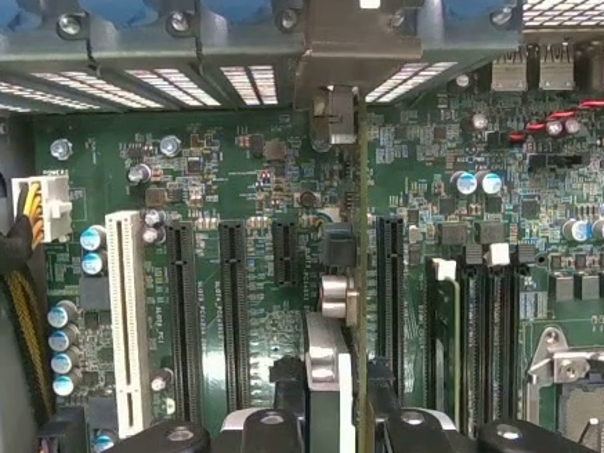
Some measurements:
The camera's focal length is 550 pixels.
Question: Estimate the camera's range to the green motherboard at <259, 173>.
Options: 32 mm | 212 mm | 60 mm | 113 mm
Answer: 212 mm

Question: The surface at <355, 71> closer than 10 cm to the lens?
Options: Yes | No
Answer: No

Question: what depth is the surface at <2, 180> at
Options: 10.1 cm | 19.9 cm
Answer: 19.9 cm

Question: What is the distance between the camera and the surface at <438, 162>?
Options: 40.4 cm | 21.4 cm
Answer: 21.4 cm

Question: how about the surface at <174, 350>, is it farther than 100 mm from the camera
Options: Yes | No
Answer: Yes

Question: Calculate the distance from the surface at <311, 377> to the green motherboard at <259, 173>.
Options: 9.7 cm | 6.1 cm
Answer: 9.7 cm

